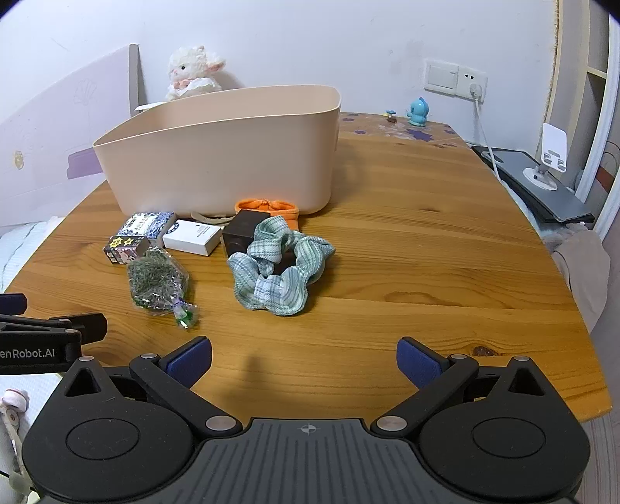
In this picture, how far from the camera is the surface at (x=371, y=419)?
16.3 centimeters.
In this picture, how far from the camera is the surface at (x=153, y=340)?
20.8 centimeters.
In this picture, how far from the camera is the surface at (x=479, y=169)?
42.9 centimeters.
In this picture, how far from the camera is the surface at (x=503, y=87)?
52.6 centimeters.
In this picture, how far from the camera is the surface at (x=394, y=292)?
23.8 centimeters.
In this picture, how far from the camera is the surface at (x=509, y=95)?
53.5 centimeters.
